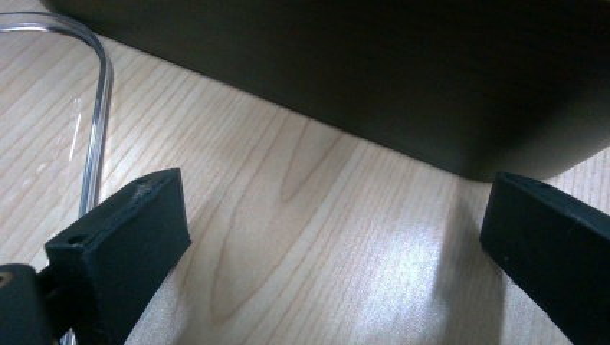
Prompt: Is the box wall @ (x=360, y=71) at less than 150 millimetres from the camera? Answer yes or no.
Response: yes

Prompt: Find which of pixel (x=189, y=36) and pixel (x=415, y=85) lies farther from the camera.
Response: pixel (x=189, y=36)

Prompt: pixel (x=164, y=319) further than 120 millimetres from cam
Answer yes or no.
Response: no

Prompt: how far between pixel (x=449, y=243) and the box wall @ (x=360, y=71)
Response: around 58 millimetres

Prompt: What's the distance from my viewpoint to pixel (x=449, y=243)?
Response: around 95 millimetres

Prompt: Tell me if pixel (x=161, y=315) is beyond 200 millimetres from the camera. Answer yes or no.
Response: no

